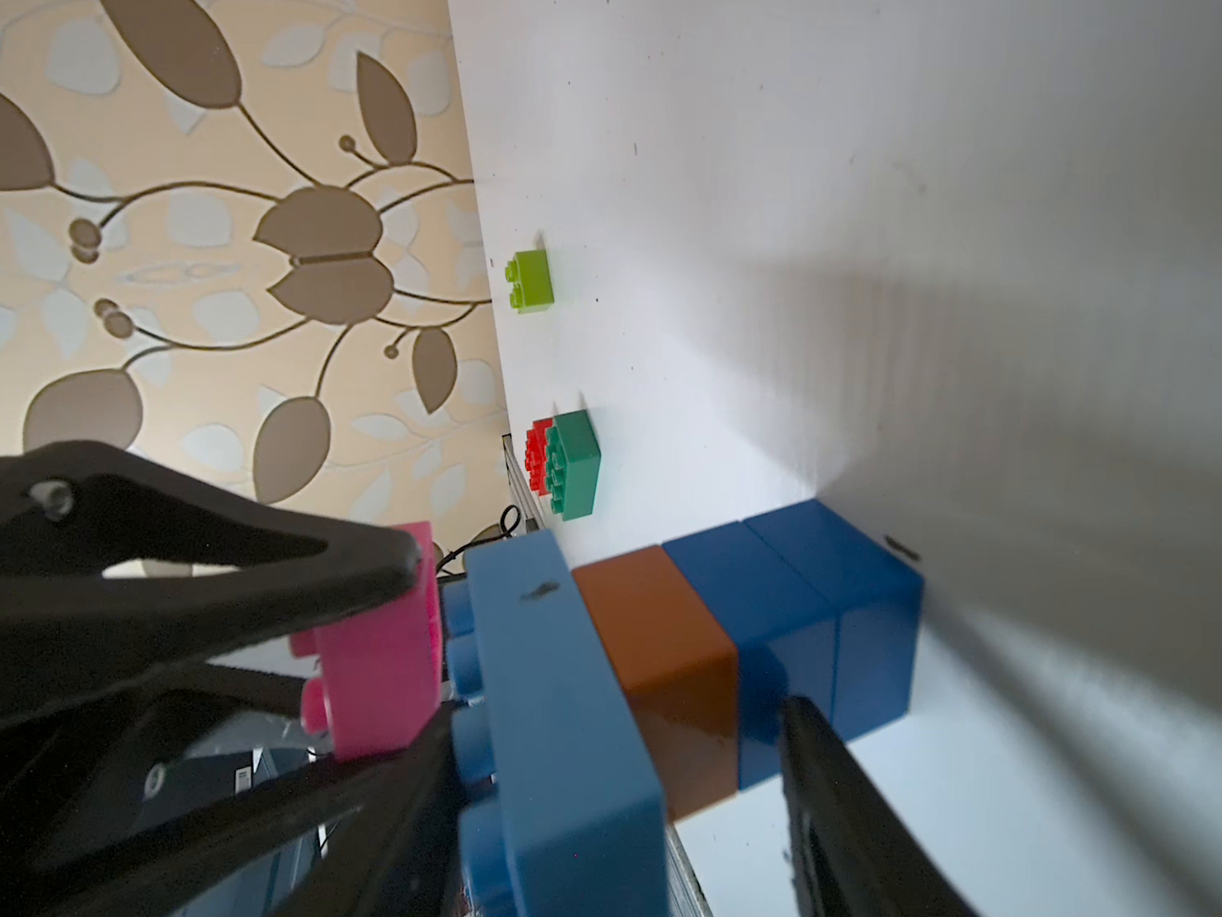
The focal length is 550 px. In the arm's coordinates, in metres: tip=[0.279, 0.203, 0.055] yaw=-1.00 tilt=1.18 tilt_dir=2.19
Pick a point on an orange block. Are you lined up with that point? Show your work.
Orange block: at (670, 671)
Where the gripper would land, going straight down: (863, 638)
Error right in the image ≈ 0.008 m (measured parallel to the ground, though from here the point appears left of the landing spot)
Error up in the image ≈ 0.023 m (measured parallel to the ground, though from here the point appears below the landing spot)
Image right, in the arm's axes = (cos(yaw), sin(yaw)) = (cos(-1.00), sin(-1.00)) = (0.540, -0.841)
Image up, in the arm's axes = (-sin(yaw), cos(yaw)) = (0.841, 0.540)
Move = error right × image right + error up × image up = 0.008 × (0.540, -0.841) + 0.023 × (0.841, 0.540) = (0.024, 0.006) m
Goal = tip + move = (0.279, 0.203) + (0.024, 0.006) = (0.303, 0.209) m
Length of the move = √(0.024² + 0.006²) = 0.025 m
Lined up (within 0.02 m)? 0.025 ≥ 0.02, so no
